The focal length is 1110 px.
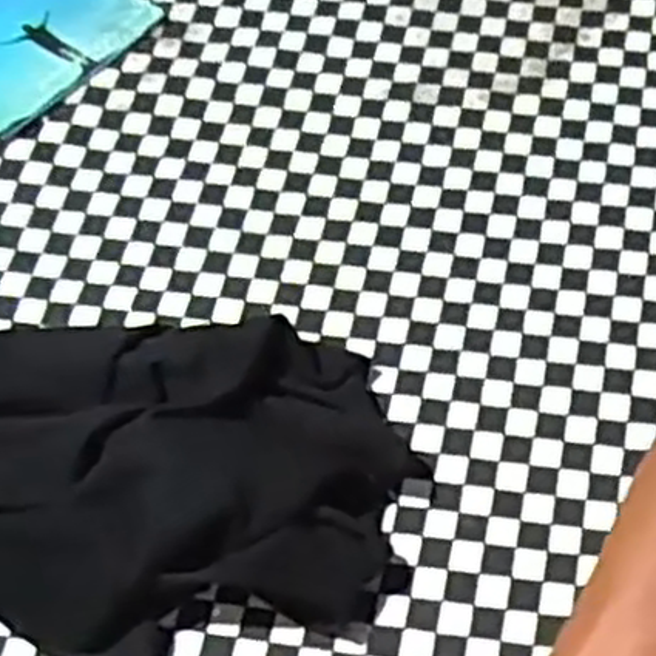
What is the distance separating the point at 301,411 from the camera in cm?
49.9

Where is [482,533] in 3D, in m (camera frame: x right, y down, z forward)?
(0.068, 0.090, 0.476)

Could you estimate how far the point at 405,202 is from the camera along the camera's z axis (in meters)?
0.593

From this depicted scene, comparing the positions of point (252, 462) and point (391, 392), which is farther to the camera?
point (391, 392)

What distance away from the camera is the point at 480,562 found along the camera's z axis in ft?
1.535

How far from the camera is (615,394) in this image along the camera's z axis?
0.513 meters

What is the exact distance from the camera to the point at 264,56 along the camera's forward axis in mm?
663

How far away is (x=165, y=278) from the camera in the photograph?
0.573 metres

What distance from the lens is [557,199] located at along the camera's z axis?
1.922ft

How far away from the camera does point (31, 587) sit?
1.500 ft

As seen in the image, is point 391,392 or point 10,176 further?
point 10,176

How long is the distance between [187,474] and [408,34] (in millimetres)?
319

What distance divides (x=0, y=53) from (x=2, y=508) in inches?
12.54

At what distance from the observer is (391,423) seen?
51.1 centimetres

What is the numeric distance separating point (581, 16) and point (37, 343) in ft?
1.197

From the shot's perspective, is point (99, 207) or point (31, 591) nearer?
point (31, 591)

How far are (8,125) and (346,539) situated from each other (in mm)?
326

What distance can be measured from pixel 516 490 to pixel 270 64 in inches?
11.85

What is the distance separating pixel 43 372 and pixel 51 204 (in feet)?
0.416

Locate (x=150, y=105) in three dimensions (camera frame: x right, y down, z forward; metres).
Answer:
(-0.098, -0.122, 0.649)

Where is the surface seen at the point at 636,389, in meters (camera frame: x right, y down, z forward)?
(0.145, 0.029, 0.515)

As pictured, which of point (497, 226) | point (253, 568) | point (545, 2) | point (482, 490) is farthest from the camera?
point (545, 2)

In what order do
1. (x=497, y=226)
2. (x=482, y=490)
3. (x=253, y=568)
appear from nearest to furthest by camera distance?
(x=253, y=568) < (x=482, y=490) < (x=497, y=226)
